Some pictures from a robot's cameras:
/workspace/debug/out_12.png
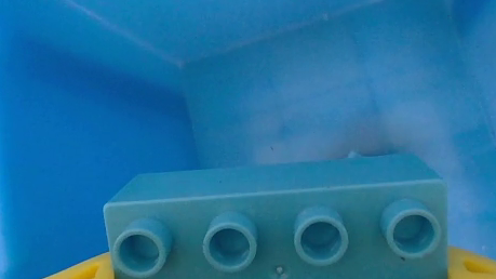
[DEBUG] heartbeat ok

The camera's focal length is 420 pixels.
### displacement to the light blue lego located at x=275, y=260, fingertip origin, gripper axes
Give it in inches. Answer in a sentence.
It's 0.1 inches left, 0.6 inches up and 0.5 inches back.

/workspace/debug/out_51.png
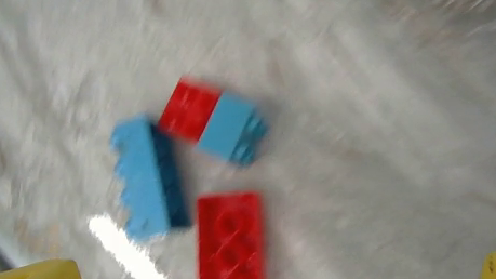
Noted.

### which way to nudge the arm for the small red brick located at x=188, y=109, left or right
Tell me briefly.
Left, as far as I can tell.

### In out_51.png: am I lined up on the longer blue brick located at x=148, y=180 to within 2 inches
Nope.

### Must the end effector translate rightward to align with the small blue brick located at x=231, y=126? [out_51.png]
Nope.

